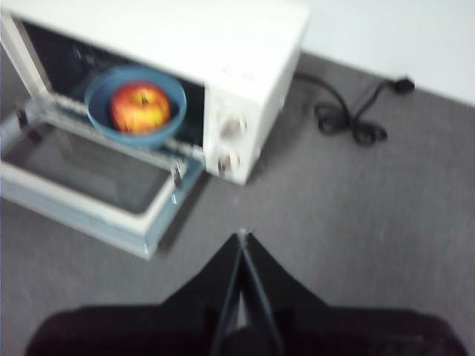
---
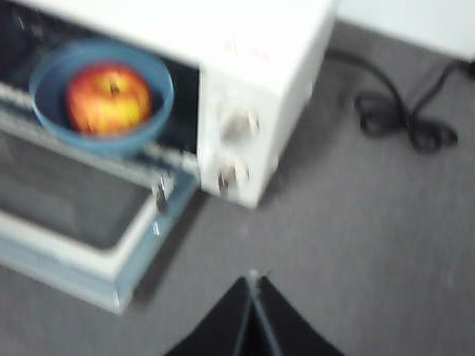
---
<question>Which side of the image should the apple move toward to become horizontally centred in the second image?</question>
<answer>right</answer>
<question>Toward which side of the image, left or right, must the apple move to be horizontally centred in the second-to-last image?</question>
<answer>right</answer>
